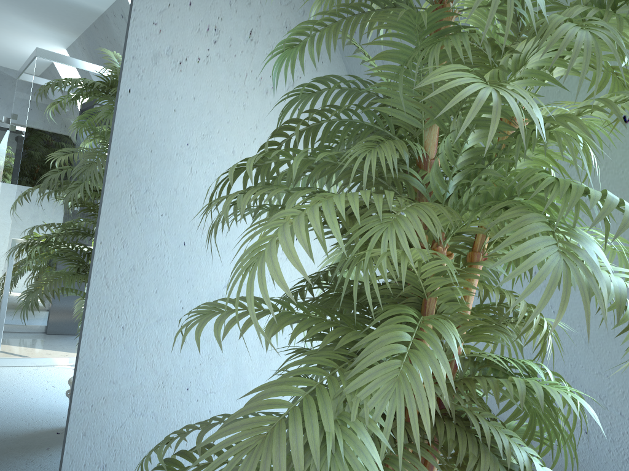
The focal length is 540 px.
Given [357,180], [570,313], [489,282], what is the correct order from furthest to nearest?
[570,313]
[489,282]
[357,180]

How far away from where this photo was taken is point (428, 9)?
2.80 feet

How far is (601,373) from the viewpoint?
1.99 meters

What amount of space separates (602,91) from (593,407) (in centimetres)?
127

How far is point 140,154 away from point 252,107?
1.48 feet

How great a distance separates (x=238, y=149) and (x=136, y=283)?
59 centimetres

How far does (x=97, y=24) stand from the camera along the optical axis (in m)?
1.68

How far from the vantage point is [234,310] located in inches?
35.6

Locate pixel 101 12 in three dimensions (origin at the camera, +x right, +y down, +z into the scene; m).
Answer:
(-0.66, -0.69, 1.68)

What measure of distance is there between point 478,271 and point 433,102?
12.9 inches

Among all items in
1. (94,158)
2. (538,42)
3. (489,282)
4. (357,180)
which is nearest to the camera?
(538,42)

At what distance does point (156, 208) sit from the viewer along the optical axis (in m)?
1.81

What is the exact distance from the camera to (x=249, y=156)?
1990mm

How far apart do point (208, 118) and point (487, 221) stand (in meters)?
1.20

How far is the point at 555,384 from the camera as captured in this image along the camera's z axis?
3.20 ft

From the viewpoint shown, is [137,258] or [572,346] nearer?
[137,258]

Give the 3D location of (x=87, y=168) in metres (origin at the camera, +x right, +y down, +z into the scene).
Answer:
(-0.71, -0.21, 1.70)

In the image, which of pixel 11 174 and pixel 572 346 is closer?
pixel 11 174

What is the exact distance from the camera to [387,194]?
2.70 ft

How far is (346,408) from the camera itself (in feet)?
2.50

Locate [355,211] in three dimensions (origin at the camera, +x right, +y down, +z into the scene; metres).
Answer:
(0.06, -0.03, 0.75)

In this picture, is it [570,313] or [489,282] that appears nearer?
[489,282]

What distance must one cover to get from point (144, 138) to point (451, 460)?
4.31 ft
